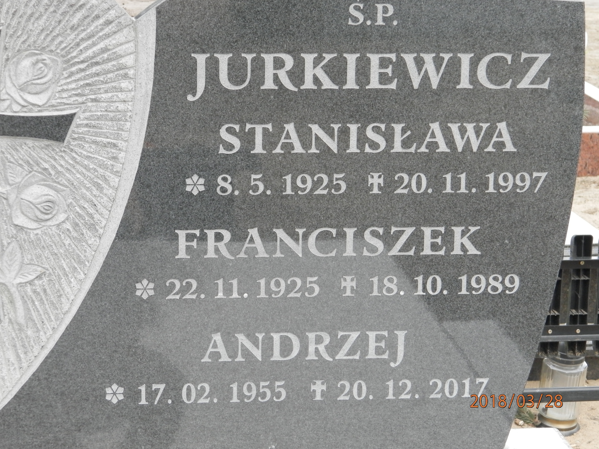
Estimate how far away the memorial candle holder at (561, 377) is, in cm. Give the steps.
Opposite edges: (566, 343), (555, 427)
Actual span ≈ 18.3 cm
Span in the image = √((566 − 555)² + (427 − 343)²) = 85 px
Focal length ≈ 1840 px
Distance = focal length × actual span / span in the image = 1840 × 18.3 / 85 = 396.1 cm
